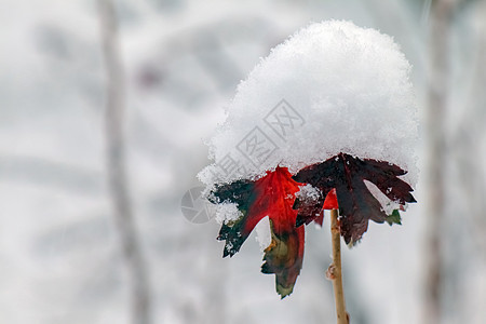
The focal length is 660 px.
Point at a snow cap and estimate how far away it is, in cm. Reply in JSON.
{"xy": [319, 105], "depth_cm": 24.9}
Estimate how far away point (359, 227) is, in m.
0.24
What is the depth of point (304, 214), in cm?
24.4
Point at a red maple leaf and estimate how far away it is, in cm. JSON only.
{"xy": [281, 223], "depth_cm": 25.9}
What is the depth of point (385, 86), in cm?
25.2
